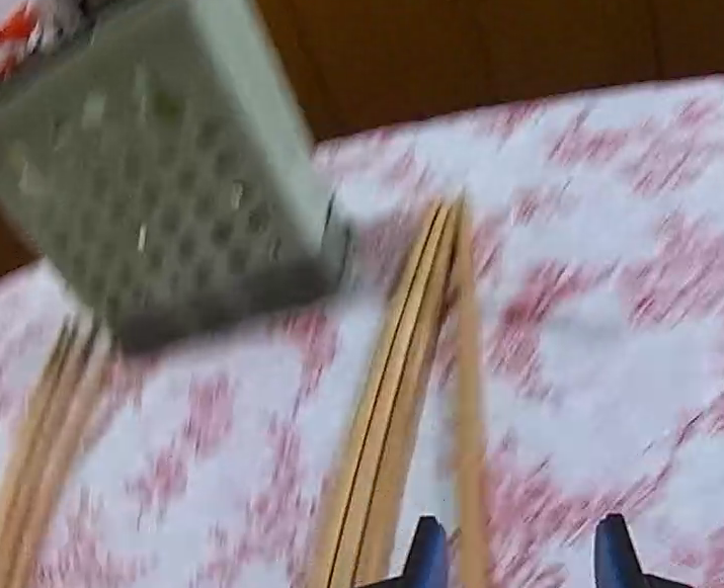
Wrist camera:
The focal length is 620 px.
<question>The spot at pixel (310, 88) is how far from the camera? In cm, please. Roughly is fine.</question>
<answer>142 cm</answer>
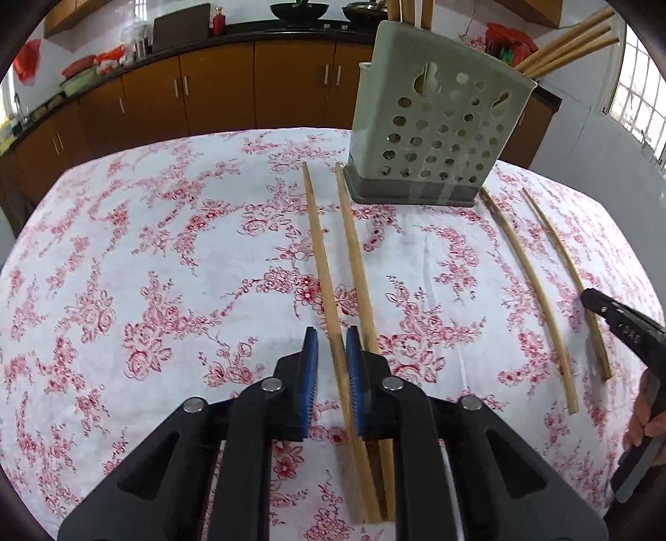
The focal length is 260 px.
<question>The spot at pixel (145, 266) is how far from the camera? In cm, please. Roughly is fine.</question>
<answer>14 cm</answer>
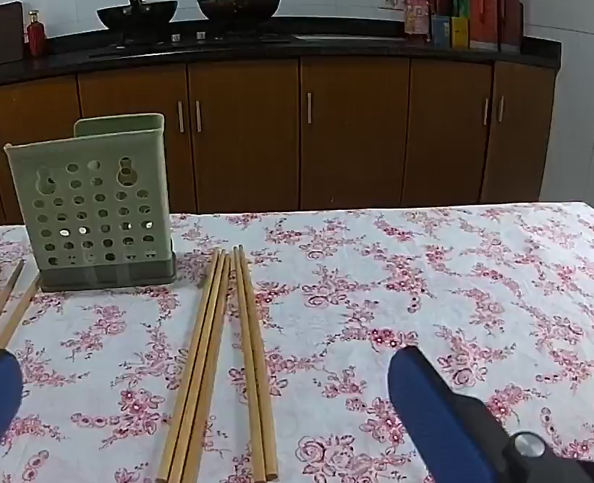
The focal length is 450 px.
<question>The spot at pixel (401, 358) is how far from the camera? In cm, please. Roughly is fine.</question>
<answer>11 cm</answer>
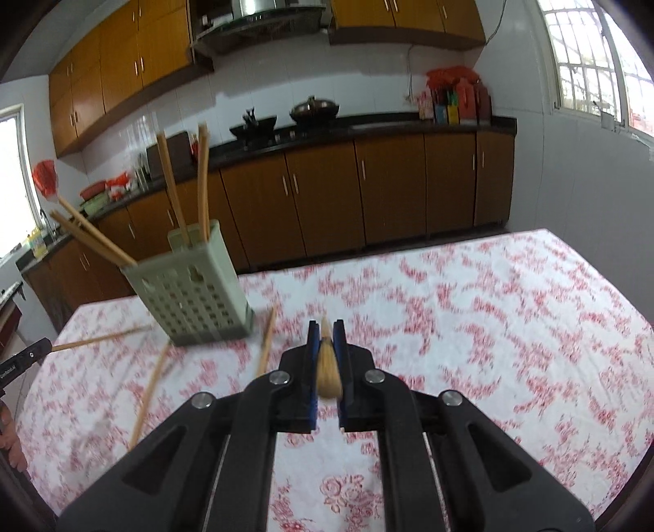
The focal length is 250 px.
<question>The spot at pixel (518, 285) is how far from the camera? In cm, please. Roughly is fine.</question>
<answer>30 cm</answer>
